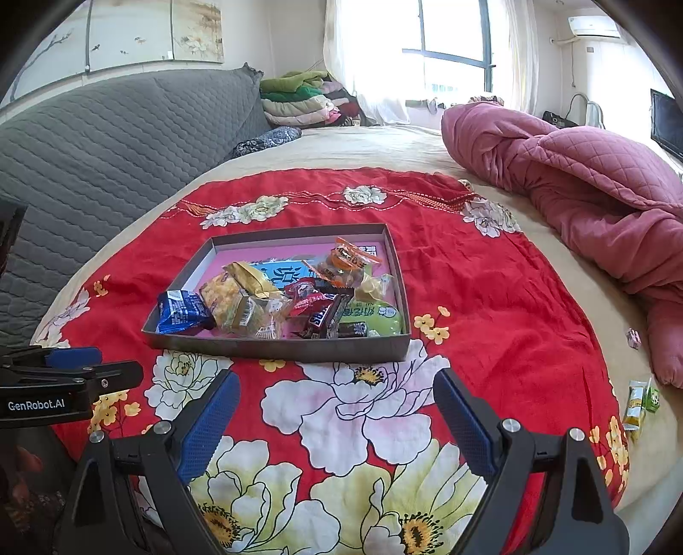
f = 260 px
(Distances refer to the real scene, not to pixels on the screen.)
Euclidean distance the spot at pixel x=380, y=274 to the spot at pixel x=243, y=347 ... 7.7 inches
more distant of the spot at pixel x=380, y=274 / the spot at pixel x=492, y=319 ... the spot at pixel x=380, y=274
the spot at pixel x=243, y=347 or the spot at pixel x=389, y=183 in front ... the spot at pixel x=243, y=347
the spot at pixel x=341, y=125 camera range ... 64.7 inches
the spot at pixel x=514, y=205 distance from viewpoint ... 20.8 inches
